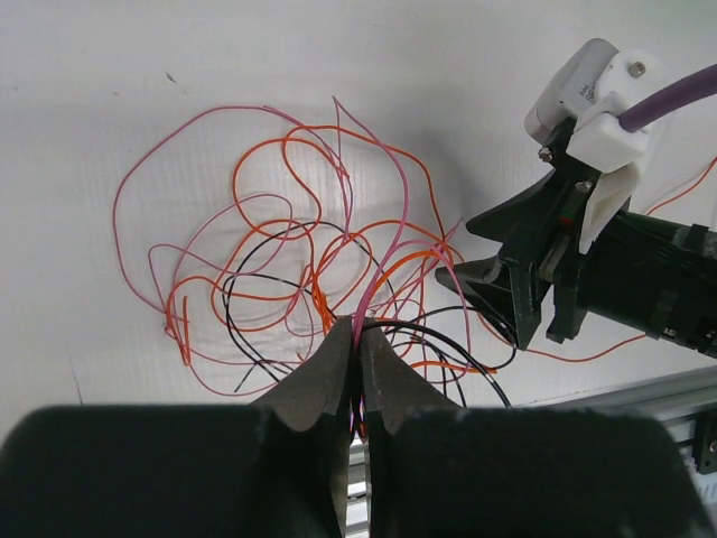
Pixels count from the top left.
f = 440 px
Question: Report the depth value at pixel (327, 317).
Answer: 0.319 m.

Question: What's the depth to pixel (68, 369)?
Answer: 0.290 m.

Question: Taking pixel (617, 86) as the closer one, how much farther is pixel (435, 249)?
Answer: 0.168 m.

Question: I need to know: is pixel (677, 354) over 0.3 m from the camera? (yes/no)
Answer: Yes.

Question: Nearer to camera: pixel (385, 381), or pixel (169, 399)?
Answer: Pixel (385, 381).

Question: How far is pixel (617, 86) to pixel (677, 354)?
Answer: 0.363 m.

